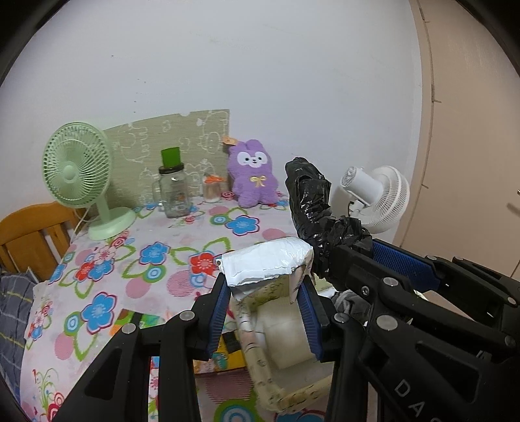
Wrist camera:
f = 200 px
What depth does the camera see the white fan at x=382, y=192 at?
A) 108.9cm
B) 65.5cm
B) 65.5cm
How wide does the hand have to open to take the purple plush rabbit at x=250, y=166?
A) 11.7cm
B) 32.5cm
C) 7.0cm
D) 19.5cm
A) 11.7cm
